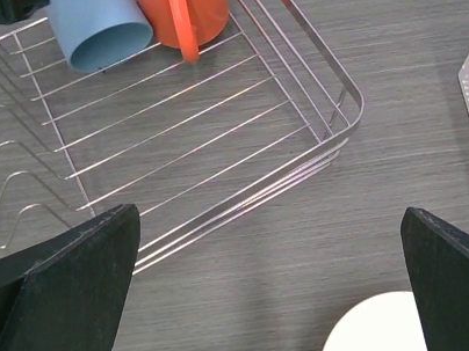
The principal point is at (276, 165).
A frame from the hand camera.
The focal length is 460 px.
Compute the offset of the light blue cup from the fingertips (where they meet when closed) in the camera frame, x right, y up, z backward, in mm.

(-136, 128, -209)

